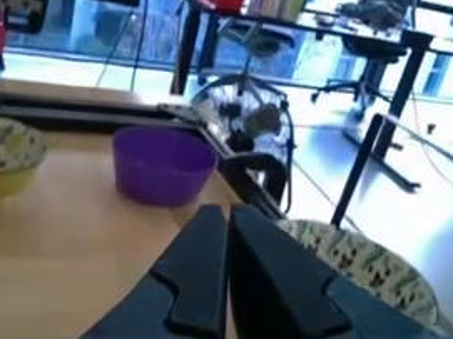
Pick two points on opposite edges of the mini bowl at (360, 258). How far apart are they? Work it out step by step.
Physical size ≈ 10.3 cm
Edges: (301, 221), (439, 309)
Size in the image = √((439 - 301)² + (309 - 221)²) = 164 px
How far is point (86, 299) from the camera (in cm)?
34.7
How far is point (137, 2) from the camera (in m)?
1.173
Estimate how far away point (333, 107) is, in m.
3.590
